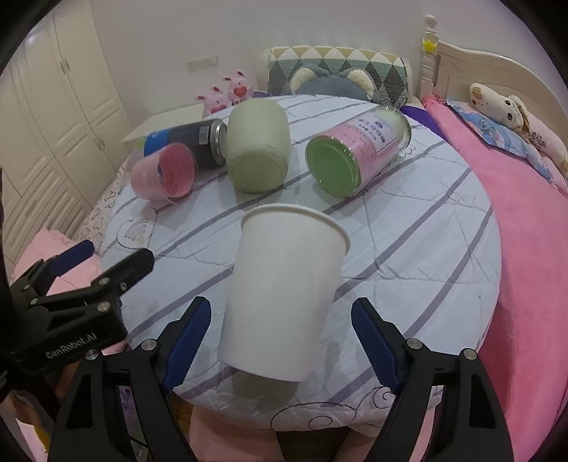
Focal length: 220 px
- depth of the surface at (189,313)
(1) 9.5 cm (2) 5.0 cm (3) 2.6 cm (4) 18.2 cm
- (1) 9.5 cm
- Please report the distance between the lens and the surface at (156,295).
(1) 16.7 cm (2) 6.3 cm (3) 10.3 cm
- (1) 16.7 cm
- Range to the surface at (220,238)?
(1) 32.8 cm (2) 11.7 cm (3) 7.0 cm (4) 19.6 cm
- (4) 19.6 cm
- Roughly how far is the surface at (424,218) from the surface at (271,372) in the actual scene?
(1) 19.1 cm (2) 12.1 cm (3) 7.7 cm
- (1) 19.1 cm
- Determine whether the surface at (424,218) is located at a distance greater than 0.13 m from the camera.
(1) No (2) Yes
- (2) Yes
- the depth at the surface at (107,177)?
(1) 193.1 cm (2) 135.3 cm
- (2) 135.3 cm
